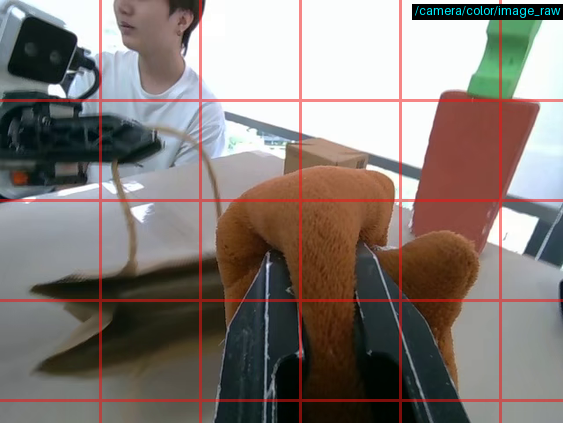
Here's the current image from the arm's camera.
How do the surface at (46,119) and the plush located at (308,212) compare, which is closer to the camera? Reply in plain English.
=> Should be the plush located at (308,212).
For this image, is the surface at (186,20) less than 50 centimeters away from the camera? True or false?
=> False.
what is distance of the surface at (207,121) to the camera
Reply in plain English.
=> Close to 95.1 centimeters.
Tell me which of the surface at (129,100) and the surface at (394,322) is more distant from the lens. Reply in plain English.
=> The surface at (129,100) is the more distant one.
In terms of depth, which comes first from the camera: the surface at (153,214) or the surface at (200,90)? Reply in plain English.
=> That would be the surface at (153,214).
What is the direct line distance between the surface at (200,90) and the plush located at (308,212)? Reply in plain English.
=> roughly 95.4 centimeters
